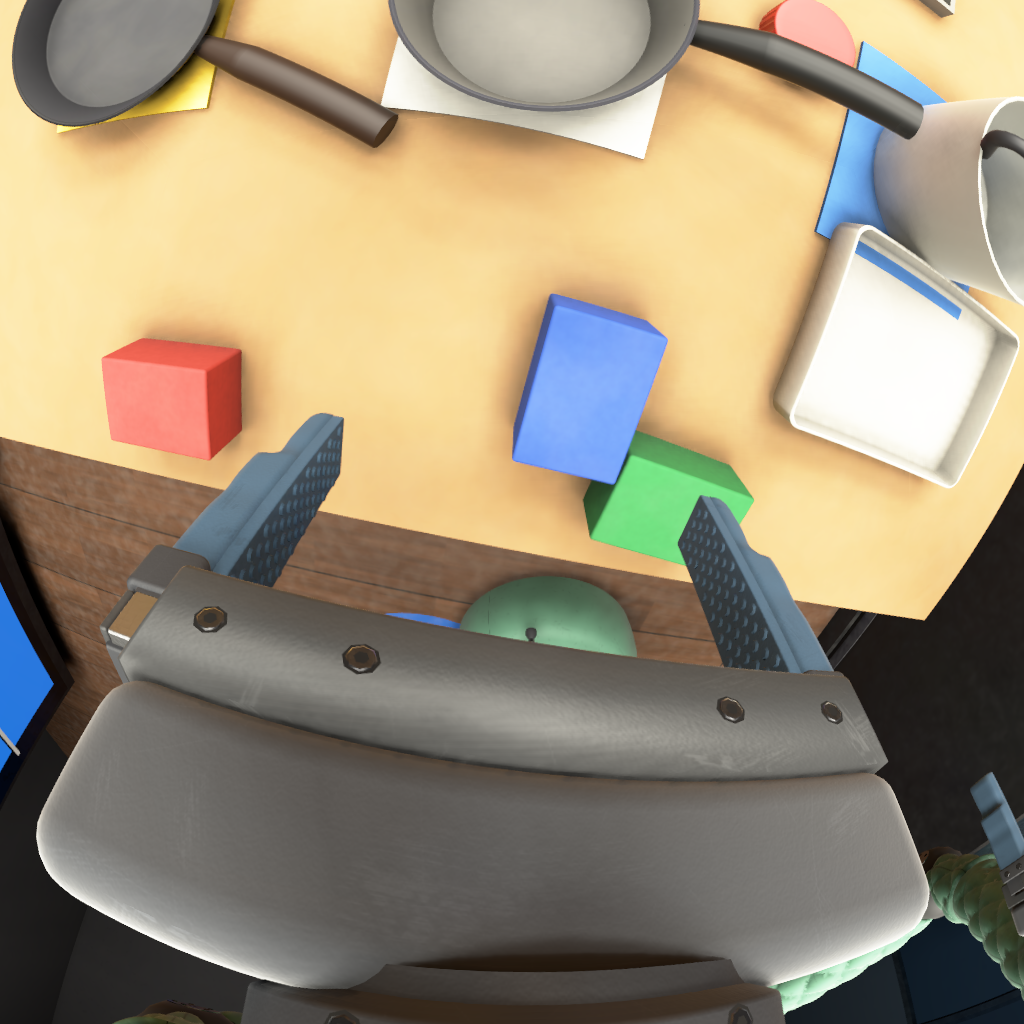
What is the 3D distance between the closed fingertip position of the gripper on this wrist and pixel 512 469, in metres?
0.166

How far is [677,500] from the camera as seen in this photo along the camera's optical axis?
0.275m

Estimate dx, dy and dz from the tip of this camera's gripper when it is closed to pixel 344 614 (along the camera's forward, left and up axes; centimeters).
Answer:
(-8.9, 2.5, -2.2)

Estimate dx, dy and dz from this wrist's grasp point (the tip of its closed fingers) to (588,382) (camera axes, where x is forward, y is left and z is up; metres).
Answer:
(0.087, -0.034, 0.054)

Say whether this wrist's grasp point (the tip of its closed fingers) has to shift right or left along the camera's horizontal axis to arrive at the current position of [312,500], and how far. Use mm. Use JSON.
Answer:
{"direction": "left", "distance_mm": 55}

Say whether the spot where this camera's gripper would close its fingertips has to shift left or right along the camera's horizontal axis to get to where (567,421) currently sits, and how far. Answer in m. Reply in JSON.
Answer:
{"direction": "right", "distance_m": 0.025}

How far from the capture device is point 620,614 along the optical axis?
1.366 m

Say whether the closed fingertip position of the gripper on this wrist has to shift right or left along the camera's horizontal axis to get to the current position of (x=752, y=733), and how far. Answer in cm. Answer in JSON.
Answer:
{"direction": "right", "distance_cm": 3.0}

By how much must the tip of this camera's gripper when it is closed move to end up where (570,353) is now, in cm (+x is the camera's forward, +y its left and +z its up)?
(8.0, -2.5, 6.7)

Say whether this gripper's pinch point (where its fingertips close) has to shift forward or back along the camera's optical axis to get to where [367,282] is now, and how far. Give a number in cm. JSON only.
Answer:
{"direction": "forward", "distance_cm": 10.2}

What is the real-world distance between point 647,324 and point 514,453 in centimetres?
9.9

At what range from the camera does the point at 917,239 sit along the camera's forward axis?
0.625ft

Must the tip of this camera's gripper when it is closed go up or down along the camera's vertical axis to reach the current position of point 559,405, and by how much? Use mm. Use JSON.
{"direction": "up", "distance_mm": 44}

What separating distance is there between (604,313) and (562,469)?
84 millimetres

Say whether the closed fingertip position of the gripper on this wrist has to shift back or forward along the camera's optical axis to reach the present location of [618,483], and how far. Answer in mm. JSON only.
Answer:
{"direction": "forward", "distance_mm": 118}

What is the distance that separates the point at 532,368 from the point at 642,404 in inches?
2.39

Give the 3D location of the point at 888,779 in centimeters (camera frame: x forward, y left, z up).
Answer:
(104.3, -109.9, -78.1)

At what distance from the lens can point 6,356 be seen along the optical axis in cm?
26.0

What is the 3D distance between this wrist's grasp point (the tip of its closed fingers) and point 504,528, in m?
0.190

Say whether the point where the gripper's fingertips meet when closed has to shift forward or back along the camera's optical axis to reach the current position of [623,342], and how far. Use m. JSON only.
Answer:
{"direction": "forward", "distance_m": 0.076}
